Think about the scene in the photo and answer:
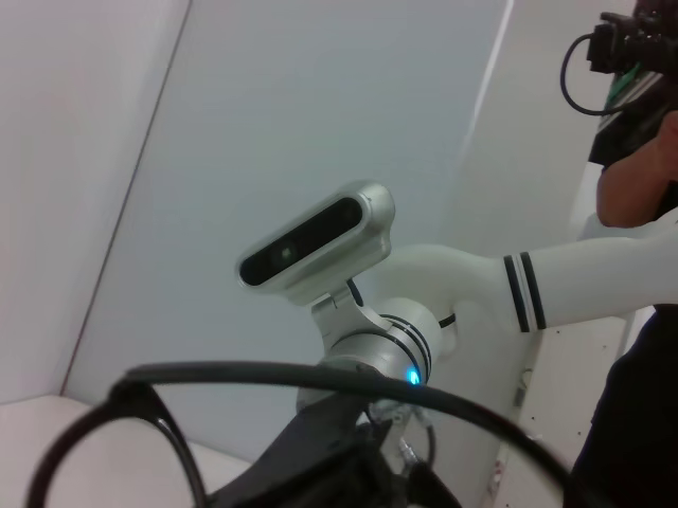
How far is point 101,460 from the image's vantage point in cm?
63.0

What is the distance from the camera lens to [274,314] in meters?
0.780

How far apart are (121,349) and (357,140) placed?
1.274ft

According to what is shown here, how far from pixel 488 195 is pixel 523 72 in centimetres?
32.7

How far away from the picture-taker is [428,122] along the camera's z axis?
2.540 ft

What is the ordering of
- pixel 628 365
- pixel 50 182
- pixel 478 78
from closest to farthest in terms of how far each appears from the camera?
pixel 50 182, pixel 478 78, pixel 628 365

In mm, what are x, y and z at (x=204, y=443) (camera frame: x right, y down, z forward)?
(-151, 224, 774)

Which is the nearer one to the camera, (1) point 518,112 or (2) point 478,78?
(2) point 478,78

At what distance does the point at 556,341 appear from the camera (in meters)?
1.744

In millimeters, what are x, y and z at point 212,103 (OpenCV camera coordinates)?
(-150, -193, 812)

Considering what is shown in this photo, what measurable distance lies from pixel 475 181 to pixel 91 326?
1074 mm

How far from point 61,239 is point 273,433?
32.6 centimetres

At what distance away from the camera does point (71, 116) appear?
26.33 inches

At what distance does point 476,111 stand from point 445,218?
132mm

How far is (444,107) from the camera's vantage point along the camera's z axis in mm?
773

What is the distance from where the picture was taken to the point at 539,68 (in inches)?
65.03

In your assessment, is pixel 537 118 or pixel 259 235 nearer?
pixel 259 235

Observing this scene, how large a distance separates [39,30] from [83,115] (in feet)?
0.372

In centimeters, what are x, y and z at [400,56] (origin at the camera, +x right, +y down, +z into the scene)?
(8.3, -24.2, 78.3)

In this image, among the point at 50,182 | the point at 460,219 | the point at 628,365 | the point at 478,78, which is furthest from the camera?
the point at 460,219

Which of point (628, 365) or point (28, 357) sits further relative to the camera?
point (628, 365)

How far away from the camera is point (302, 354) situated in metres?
0.773

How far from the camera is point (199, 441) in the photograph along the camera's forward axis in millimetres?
775
